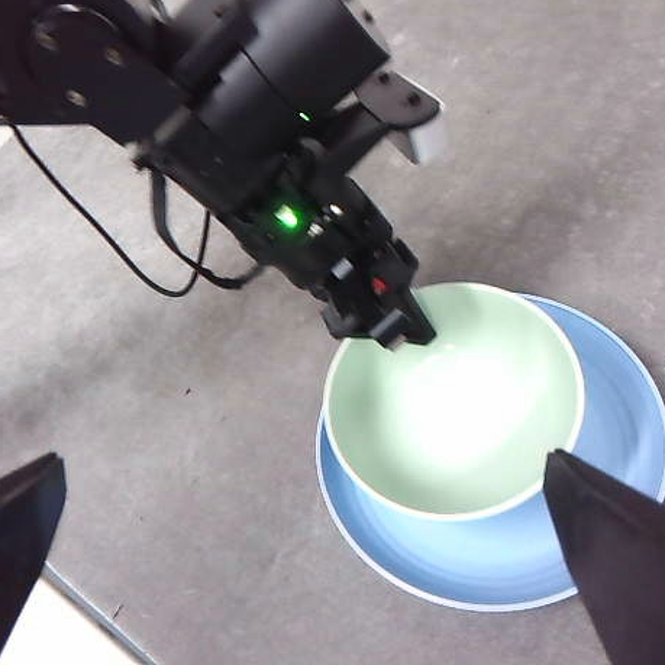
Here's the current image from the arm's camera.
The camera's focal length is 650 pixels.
Along the tool axis, the green light @ 284,215 sits beyond the tool tip by 19.9 centimeters.
The sideways and vertical offset from the gripper's axis to the green light @ 284,215 is 1.0 centimeters left and 0.5 centimeters up.
